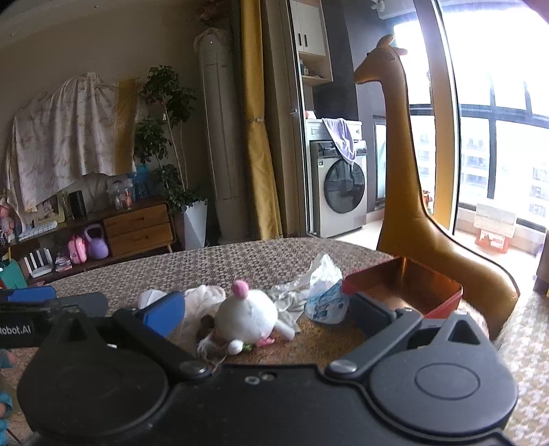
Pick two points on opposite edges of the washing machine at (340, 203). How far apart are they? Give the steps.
Physical size ≈ 71.3 cm
Edges: (338, 151), (342, 233)
Size in pixels = √((342 − 338)² + (233 − 151)²) = 82 px
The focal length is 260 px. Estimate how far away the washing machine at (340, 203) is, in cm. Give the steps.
Depth = focal length × physical size ÷ size in pixels = 260 × 71.3 ÷ 82 = 226.1 cm
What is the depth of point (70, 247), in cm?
149.3
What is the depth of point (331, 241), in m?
0.806
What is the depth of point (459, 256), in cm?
67.4
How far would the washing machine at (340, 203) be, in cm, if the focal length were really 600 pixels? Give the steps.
Depth = focal length × physical size ÷ size in pixels = 600 × 71.3 ÷ 82 = 521.7 cm
